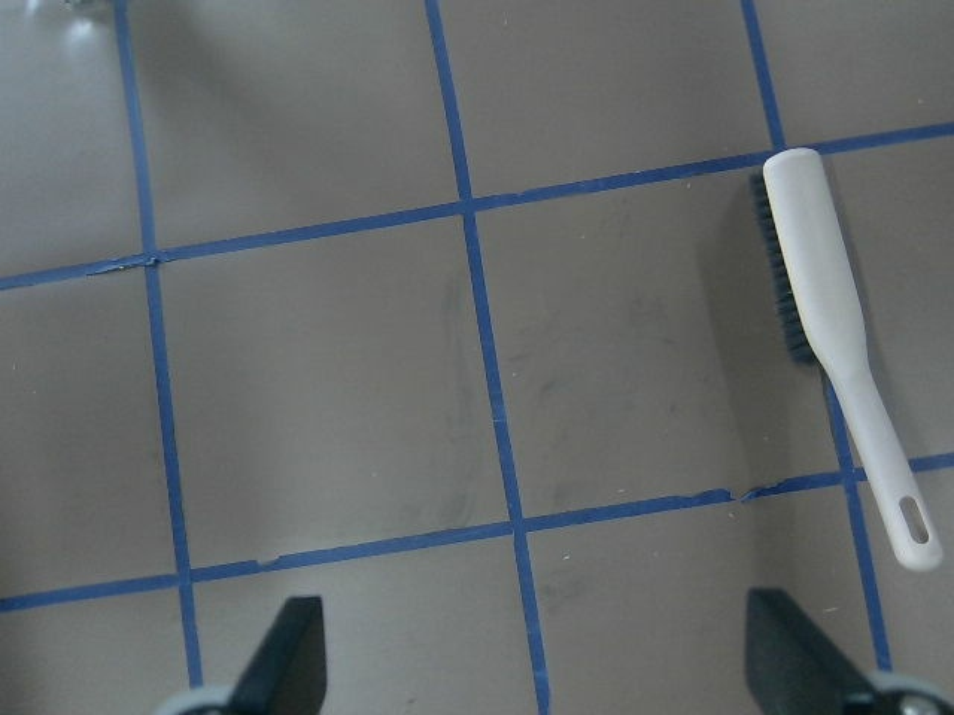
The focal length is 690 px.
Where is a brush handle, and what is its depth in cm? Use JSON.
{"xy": [905, 517], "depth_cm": 41.6}
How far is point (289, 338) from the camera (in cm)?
51.3
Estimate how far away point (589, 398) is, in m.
0.503
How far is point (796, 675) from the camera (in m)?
0.122
